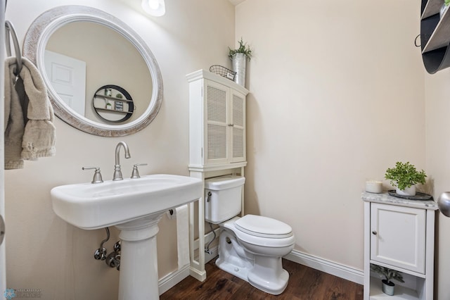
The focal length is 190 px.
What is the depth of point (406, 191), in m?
1.23
